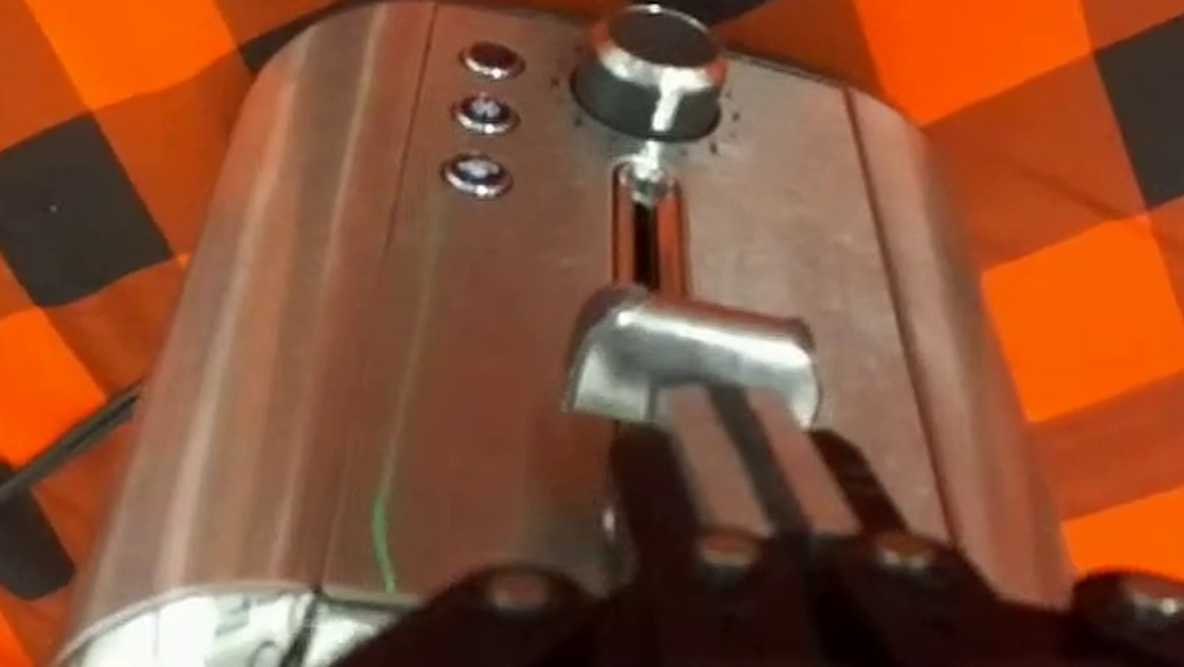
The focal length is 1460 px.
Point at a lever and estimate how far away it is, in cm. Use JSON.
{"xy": [691, 343], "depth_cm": 17.7}
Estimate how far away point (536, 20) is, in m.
0.278
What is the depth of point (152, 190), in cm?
33.8
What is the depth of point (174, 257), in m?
0.348
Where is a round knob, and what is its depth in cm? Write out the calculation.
Pixel: (653, 72)
Edges: (588, 56), (721, 92)
Apparent size = √((721 - 588)² + (92 - 56)²) = 138 px
Real size ≈ 2.4 cm
Depth = focal length · real size / apparent size = 1460 · 2.4 / 138 = 25.4 cm
